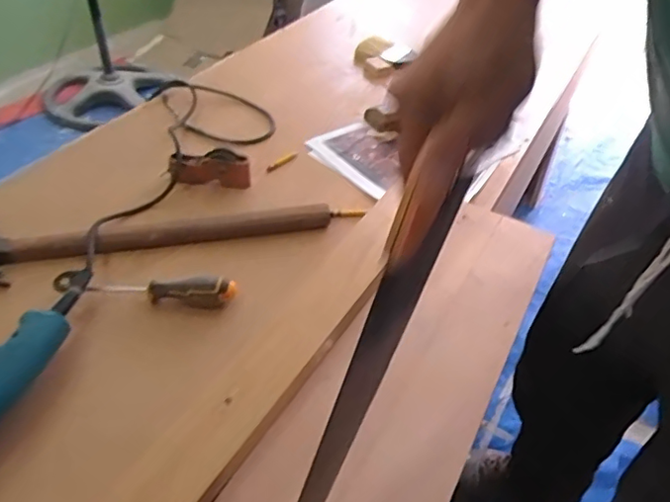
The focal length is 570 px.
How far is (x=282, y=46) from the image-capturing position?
3.893 ft

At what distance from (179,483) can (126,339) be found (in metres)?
0.204

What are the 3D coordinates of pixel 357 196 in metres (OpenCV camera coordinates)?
(0.032, -0.077, 0.795)

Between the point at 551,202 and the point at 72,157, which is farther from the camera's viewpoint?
the point at 551,202

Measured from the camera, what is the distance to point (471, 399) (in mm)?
561

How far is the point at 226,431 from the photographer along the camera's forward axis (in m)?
0.504

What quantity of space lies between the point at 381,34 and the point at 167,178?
3.072ft

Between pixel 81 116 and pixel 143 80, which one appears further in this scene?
pixel 143 80

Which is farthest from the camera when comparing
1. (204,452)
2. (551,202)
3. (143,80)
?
(143,80)

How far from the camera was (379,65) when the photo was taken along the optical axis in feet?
3.622

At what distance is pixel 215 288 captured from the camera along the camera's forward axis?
63.3 cm

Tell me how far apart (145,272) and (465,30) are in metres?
0.486

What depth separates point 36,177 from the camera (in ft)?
2.621

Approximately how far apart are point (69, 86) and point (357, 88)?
1.607 metres

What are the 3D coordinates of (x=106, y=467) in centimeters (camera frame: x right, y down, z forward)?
(-18.9, 18.0, 48.2)

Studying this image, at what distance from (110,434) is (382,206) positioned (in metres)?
0.413

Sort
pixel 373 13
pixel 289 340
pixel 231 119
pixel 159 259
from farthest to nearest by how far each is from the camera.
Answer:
pixel 373 13 > pixel 231 119 > pixel 159 259 > pixel 289 340

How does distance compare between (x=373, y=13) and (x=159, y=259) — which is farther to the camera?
(x=373, y=13)

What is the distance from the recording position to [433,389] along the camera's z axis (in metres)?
0.574

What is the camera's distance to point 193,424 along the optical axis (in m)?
0.515

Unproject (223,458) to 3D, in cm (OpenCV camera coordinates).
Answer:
(-9.4, 17.5, 48.6)

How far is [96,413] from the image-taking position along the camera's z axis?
537 millimetres
